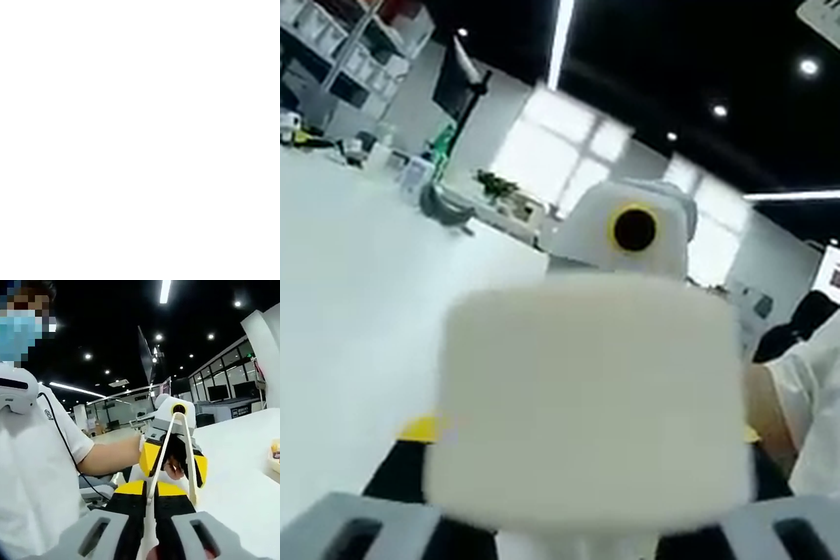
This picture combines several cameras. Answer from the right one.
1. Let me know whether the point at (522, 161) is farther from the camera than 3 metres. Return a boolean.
true
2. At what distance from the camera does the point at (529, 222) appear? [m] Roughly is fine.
I'd estimate 3.8 metres.
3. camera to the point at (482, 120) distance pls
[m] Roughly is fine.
5.3 metres.
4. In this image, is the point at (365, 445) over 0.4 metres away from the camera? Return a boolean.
false
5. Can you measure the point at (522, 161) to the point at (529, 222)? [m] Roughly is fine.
My estimate is 1.9 metres.
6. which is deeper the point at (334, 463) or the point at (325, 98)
The point at (325, 98).
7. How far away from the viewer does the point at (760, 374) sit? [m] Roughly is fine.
I'd estimate 0.4 metres.
